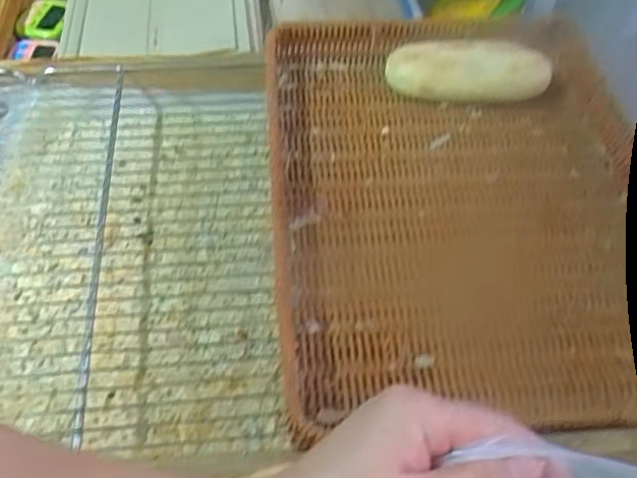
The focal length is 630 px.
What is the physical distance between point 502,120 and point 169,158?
11.81 inches

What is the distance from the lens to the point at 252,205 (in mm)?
523

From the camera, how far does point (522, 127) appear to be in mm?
564

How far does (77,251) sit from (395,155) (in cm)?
27.4

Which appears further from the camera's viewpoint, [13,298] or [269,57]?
[269,57]

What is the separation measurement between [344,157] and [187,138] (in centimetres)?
14.4

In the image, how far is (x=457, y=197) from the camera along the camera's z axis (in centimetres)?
52.4

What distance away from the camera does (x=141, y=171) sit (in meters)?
0.546

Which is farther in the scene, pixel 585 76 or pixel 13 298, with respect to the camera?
pixel 585 76

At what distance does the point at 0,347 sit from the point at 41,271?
0.219ft

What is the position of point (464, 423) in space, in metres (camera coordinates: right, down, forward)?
(0.058, 0.073, 0.249)

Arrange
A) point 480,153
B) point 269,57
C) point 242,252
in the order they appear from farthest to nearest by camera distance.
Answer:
point 269,57 → point 480,153 → point 242,252

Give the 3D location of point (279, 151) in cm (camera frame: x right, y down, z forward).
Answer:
(-3.4, -7.6, 54.5)

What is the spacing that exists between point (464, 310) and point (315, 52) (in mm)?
301

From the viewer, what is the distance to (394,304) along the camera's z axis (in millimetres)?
460

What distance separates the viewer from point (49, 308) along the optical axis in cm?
50.3

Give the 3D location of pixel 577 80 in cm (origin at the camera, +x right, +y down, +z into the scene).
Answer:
(24.1, -14.7, 58.6)

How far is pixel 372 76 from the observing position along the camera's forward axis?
60.4 centimetres

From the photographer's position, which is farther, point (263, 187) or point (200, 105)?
point (200, 105)

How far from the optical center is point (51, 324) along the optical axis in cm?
50.1

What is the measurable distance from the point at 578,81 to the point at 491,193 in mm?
159

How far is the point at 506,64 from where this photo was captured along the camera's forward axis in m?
0.563

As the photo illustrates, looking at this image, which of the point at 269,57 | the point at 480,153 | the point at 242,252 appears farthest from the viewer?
the point at 269,57
